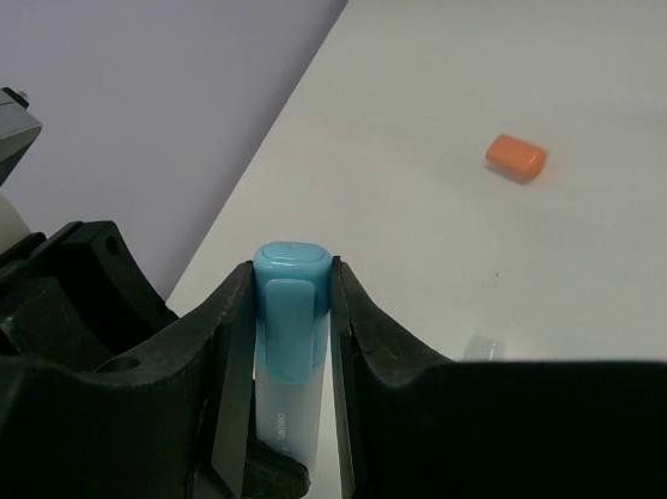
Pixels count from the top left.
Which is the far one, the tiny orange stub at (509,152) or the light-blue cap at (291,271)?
tiny orange stub
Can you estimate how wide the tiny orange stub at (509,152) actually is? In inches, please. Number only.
0.9
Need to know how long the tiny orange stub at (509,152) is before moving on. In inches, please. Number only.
1.6
